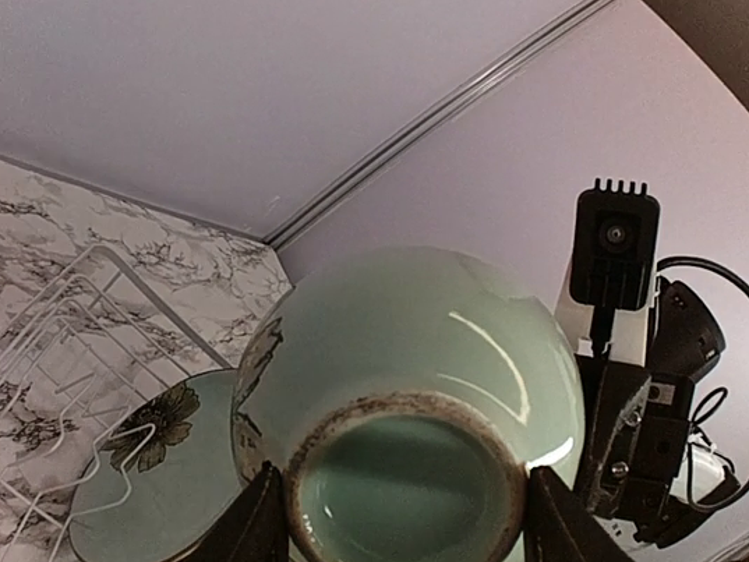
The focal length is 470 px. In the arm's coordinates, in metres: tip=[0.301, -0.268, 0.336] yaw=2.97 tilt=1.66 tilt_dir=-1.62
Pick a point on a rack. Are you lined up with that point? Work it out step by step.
Rack: at (95, 345)
Going straight down, the gripper lands at: (405, 494)
Gap right in the image ≈ -0.093 m
Gap up in the image ≈ 0.288 m
Image right, in the arm's axes = (cos(yaw), sin(yaw)) = (cos(2.97), sin(2.97)) = (-0.985, 0.171)
Image up, in the arm's axes = (-sin(yaw), cos(yaw)) = (-0.171, -0.985)
Move = gap right × image right + gap up × image up = -0.093 × (-0.985, 0.171) + 0.288 × (-0.171, -0.985) = (0.042, -0.300) m
Target = tip + move = (0.301, -0.268) + (0.042, -0.300) = (0.343, -0.568) m
Distance to move = √(0.042² + (-0.300)²) = 0.303 m
Lined up (within 0.02 m)? 0.303 ≥ 0.02, so no
